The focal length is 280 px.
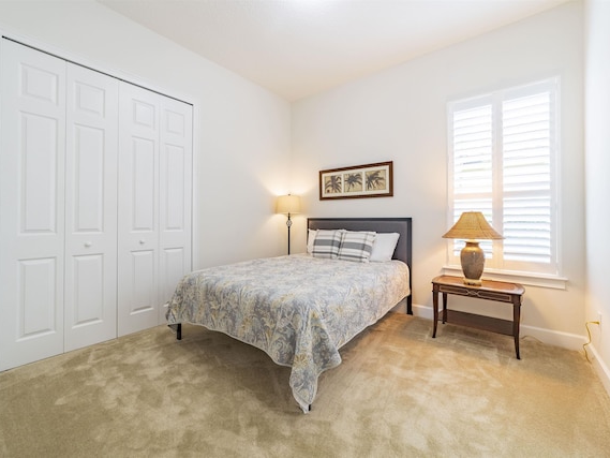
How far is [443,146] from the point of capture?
3057mm

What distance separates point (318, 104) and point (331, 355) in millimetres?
3510

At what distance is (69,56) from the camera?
2.18 metres

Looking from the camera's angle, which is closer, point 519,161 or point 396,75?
point 519,161

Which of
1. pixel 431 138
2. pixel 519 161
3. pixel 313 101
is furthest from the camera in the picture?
pixel 313 101

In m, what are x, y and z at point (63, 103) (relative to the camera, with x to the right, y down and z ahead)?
(-1.90, -0.99, 2.16)

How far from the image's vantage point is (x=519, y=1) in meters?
2.43

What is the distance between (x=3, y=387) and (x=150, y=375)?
0.87 meters

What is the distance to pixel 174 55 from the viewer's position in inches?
114

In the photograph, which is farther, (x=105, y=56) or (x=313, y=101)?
(x=313, y=101)

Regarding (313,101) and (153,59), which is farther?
(313,101)

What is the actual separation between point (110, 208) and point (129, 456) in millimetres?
1932

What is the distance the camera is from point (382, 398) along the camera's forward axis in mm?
1705

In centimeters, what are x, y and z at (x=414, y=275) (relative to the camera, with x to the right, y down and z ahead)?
(123, 52, 325)

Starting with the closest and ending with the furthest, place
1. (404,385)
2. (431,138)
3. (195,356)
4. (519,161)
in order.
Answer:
(404,385), (195,356), (519,161), (431,138)

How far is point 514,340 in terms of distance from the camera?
2.43 meters

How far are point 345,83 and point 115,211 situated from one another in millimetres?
3149

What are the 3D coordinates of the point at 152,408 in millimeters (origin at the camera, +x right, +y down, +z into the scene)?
(-863, 1012, 1571)

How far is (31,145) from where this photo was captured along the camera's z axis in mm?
2015

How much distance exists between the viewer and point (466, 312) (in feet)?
9.23

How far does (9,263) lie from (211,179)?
187 centimetres

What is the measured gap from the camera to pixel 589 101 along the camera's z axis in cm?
225

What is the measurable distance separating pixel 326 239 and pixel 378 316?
4.01 feet
